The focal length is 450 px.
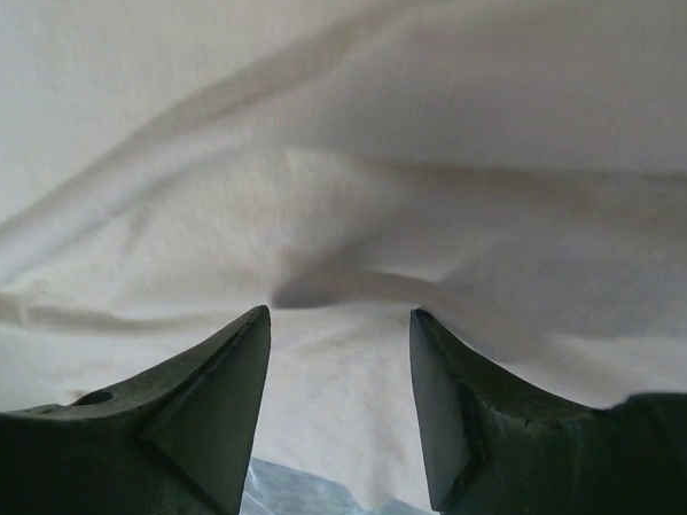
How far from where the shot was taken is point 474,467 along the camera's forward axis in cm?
6.7

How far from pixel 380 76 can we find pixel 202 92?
51 mm

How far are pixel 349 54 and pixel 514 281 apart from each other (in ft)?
0.249

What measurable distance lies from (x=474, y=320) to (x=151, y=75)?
0.120m

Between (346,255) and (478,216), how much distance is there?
44mm

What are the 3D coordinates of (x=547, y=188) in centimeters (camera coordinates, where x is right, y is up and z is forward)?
(4.9, 1.7, 10.8)

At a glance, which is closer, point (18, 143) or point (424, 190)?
point (424, 190)

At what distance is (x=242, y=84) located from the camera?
11.9 centimetres

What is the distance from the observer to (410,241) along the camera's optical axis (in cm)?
13.2

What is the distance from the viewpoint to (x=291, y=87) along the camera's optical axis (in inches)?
4.51

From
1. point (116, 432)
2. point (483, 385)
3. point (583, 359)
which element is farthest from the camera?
point (583, 359)

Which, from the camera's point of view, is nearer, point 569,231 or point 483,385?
point 483,385

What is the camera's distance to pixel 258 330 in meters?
0.133

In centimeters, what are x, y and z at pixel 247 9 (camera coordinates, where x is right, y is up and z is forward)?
(-2.3, 5.8, 10.6)

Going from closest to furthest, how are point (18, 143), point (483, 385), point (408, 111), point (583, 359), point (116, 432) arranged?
point (116, 432)
point (483, 385)
point (408, 111)
point (583, 359)
point (18, 143)

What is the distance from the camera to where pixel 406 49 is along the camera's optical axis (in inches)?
3.91

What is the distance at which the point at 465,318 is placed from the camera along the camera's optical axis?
14.4cm

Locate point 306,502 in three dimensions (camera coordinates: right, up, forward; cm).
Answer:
(-2.5, -16.5, 30.0)

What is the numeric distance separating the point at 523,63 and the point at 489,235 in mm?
45

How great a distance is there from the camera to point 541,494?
5.1 centimetres

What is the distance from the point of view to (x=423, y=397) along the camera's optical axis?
116 millimetres

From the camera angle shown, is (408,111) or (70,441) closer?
(70,441)

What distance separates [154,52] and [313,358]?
0.406 ft
